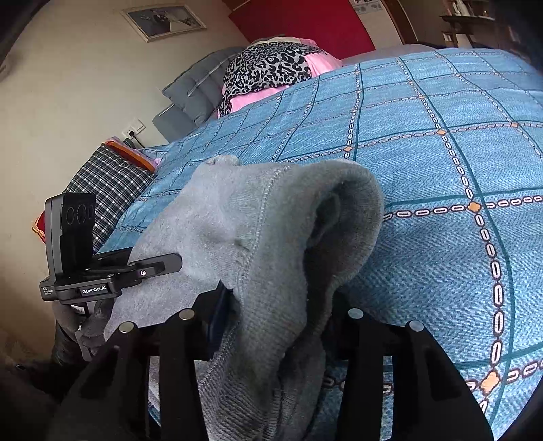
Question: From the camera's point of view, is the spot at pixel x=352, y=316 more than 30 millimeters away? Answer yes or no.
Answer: yes

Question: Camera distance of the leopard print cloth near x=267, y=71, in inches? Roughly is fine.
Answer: I'd say 34 inches.

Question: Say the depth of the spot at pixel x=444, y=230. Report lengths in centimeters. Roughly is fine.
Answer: 11 centimeters, roughly.

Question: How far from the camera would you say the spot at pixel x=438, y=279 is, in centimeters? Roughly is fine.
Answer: Roughly 9 centimeters from the viewpoint.

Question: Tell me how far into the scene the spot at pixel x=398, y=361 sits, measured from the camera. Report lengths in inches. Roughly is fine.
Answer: That's 2 inches.

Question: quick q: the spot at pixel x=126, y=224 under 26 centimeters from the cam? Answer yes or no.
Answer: no

